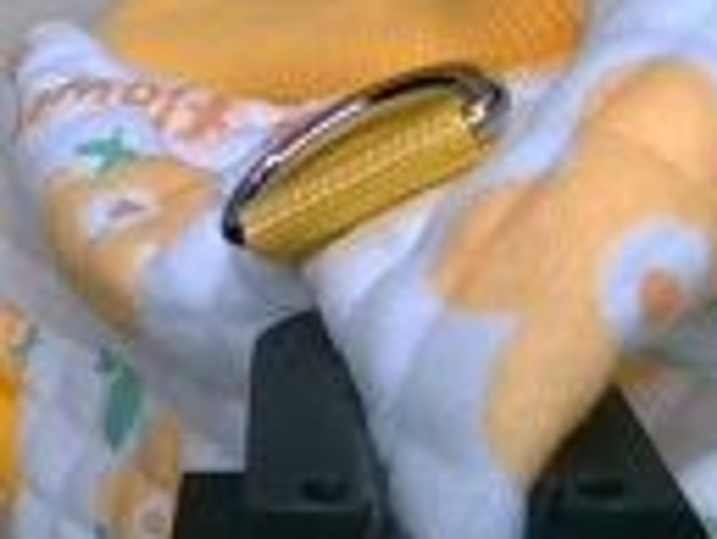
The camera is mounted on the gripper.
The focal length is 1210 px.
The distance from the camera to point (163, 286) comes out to 11.2 centimeters.
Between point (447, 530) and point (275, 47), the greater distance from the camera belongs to point (275, 47).
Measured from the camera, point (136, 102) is 14.6 centimeters away.
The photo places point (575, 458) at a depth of 8.3 centimeters.
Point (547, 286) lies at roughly 8.3 centimeters from the camera.
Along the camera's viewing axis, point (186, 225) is 11.5 centimeters out.
